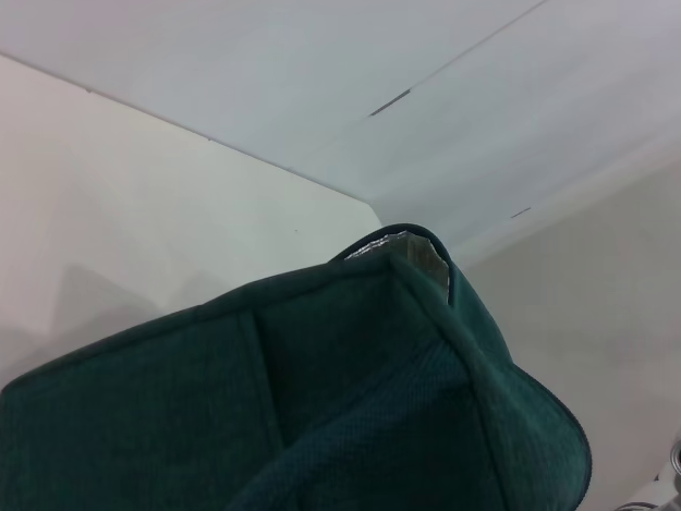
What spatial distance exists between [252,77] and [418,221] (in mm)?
583

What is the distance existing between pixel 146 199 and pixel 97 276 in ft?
0.287

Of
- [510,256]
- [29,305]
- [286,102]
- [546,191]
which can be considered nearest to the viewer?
[29,305]

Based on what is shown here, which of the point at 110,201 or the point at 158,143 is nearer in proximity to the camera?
the point at 110,201

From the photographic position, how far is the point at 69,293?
0.332 metres

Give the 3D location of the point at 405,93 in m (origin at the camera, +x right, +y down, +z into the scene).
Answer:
(0.059, -0.148, 0.605)

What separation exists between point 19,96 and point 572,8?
449mm

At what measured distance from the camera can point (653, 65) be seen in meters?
0.786

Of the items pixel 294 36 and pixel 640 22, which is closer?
pixel 294 36

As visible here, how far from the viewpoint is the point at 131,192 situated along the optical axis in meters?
0.419

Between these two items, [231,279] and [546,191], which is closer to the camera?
[231,279]

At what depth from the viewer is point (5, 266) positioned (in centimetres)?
30.5

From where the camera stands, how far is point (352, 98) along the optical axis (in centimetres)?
57.5

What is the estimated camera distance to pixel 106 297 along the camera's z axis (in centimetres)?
35.3

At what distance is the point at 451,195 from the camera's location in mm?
966

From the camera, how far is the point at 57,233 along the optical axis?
1.129 feet

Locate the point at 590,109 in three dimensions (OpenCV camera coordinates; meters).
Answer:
(0.315, -0.185, 0.850)

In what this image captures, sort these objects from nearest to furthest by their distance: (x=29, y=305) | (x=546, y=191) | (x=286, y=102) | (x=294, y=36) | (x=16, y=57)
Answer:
(x=29, y=305), (x=16, y=57), (x=294, y=36), (x=286, y=102), (x=546, y=191)

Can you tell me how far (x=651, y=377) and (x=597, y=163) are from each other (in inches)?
24.44

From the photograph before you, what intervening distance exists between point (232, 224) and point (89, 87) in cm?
14.3

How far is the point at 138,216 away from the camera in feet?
1.357

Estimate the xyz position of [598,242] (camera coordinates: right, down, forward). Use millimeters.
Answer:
(587, -30, 1530)
